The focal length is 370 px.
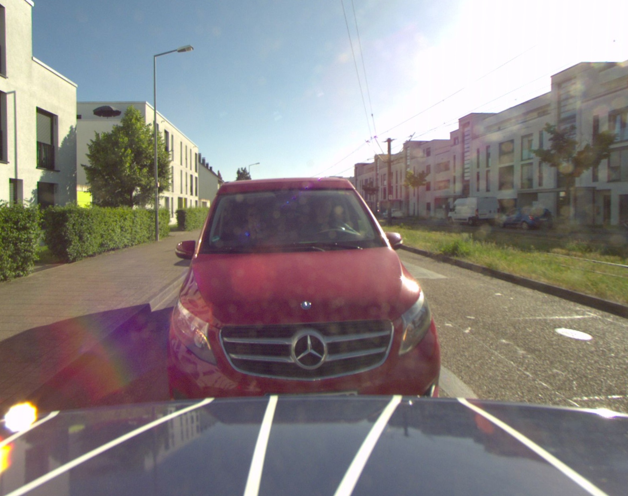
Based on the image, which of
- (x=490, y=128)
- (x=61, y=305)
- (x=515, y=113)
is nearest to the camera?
(x=61, y=305)

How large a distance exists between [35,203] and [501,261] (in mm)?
15289

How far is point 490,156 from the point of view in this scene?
43868mm

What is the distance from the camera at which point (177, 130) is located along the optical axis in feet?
107

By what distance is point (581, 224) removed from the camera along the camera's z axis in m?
28.9

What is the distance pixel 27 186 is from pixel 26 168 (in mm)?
652

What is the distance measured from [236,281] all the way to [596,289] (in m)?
6.07

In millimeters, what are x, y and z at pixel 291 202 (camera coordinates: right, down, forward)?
(-260, -467, 3642)

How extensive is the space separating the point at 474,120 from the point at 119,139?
43236 mm

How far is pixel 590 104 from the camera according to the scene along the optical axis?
30553 mm

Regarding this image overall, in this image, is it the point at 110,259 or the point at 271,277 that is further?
the point at 110,259

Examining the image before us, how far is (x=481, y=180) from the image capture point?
45.4 metres

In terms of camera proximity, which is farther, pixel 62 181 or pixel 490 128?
pixel 490 128

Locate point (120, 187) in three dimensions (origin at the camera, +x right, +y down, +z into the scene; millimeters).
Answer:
(-8864, -2734, 15443)

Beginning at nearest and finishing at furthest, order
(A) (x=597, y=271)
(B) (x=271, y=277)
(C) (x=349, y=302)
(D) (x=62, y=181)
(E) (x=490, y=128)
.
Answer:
(C) (x=349, y=302), (B) (x=271, y=277), (A) (x=597, y=271), (D) (x=62, y=181), (E) (x=490, y=128)

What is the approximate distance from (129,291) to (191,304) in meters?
5.30

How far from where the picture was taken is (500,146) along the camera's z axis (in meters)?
41.7

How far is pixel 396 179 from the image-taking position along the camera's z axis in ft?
235

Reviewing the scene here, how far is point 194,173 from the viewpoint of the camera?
40.1 m

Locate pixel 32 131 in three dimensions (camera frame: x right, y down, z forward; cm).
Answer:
(-1048, -427, 1206)

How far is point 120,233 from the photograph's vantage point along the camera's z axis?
1229 centimetres

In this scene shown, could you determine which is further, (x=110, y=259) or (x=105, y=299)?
(x=110, y=259)

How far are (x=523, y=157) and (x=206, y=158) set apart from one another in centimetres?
5190
